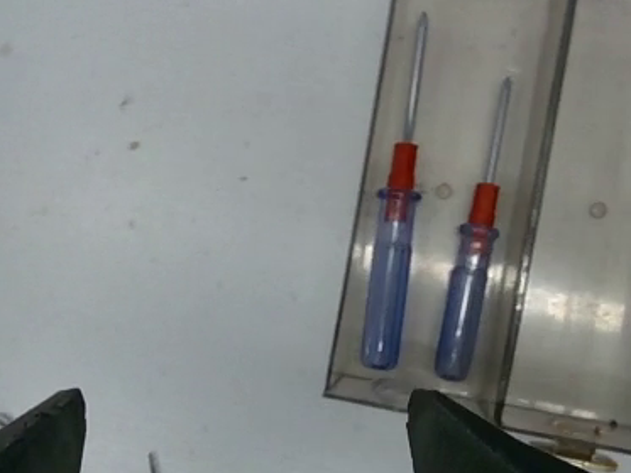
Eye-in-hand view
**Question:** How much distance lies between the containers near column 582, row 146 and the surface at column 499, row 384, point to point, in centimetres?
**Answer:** 13.2 cm

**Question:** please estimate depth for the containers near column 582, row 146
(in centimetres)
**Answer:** 36.5 cm

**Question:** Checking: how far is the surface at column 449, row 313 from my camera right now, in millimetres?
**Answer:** 355 mm

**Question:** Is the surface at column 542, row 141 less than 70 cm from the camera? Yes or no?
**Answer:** Yes

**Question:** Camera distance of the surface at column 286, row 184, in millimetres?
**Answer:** 387 mm

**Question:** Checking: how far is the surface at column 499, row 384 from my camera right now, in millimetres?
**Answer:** 358 mm

